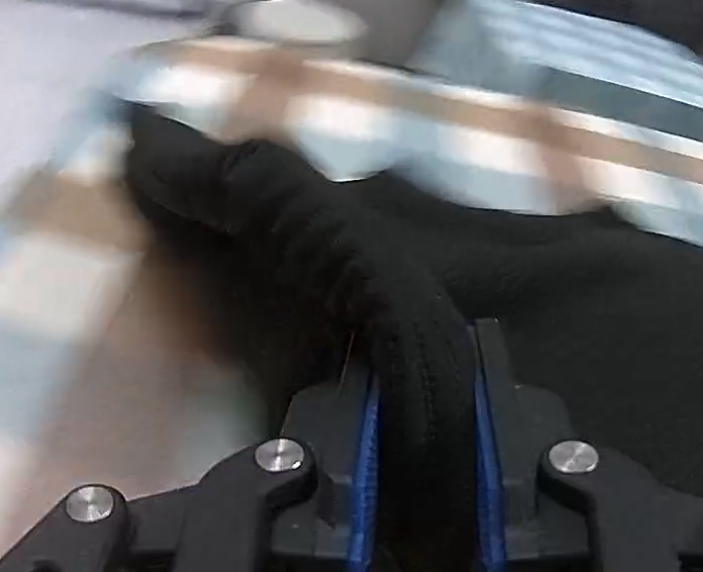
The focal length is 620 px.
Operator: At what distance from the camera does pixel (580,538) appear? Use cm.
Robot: Maybe 7.1 cm.
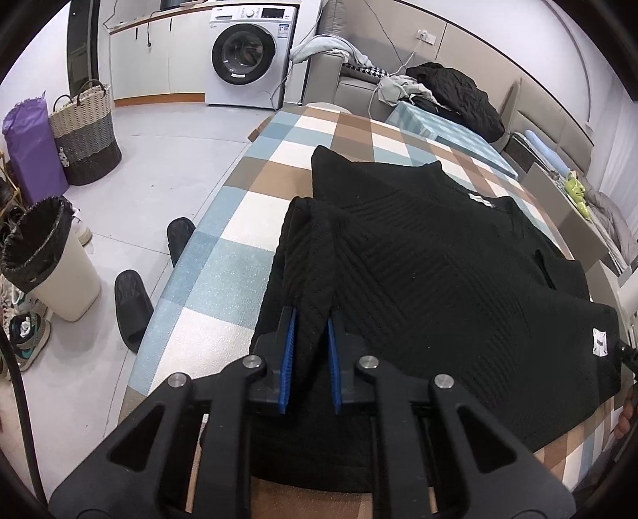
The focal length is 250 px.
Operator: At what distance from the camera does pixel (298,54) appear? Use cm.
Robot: Maybe 108.9 cm.
